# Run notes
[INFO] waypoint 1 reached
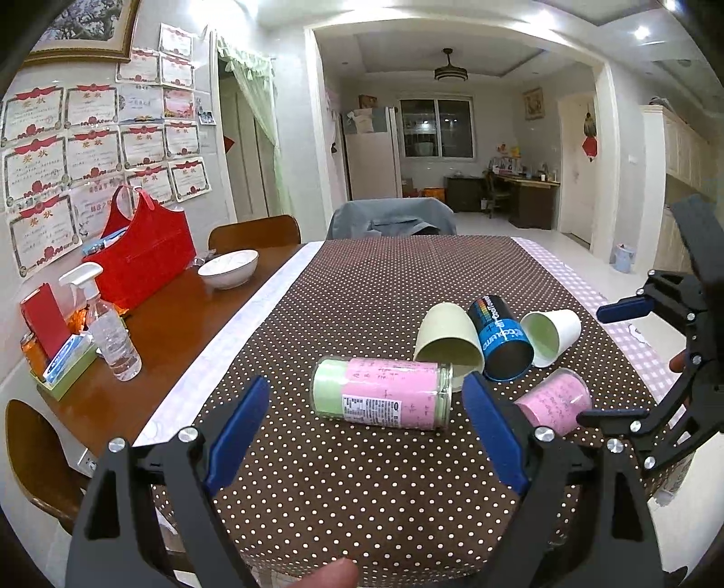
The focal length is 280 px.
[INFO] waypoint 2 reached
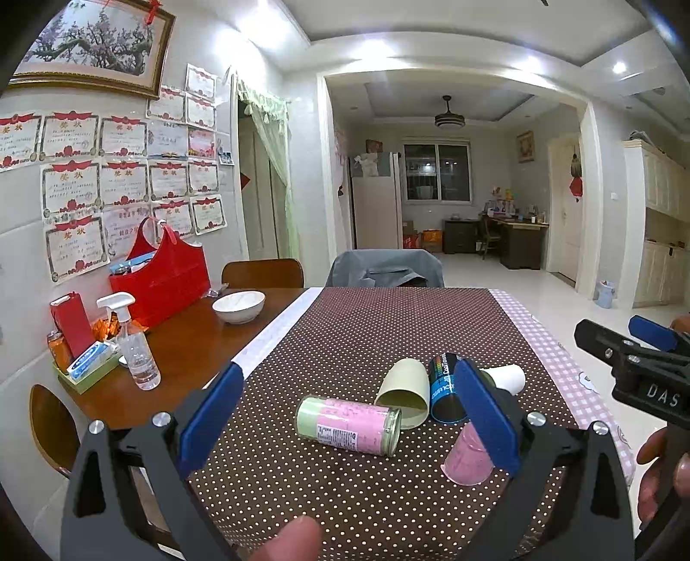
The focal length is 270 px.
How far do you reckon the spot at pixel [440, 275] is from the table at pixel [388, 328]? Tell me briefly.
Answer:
I'd say 22.6 inches.
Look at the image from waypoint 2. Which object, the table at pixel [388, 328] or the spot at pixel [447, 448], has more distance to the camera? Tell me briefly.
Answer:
the table at pixel [388, 328]
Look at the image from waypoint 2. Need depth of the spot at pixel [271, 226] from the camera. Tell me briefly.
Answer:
The spot at pixel [271, 226] sits about 96.9 inches away.
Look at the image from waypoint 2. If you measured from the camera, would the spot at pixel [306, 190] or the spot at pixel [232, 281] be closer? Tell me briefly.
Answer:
Should be the spot at pixel [232, 281].
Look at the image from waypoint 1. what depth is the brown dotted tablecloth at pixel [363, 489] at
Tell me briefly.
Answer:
8.1 inches, roughly.
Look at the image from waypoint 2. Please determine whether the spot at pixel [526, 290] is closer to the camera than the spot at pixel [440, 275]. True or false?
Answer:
false
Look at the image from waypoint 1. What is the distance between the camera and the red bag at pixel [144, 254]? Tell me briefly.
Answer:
25.6 inches, roughly.
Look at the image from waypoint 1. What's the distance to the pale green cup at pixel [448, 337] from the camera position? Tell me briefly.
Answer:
Roughly 10.7 inches from the viewpoint.
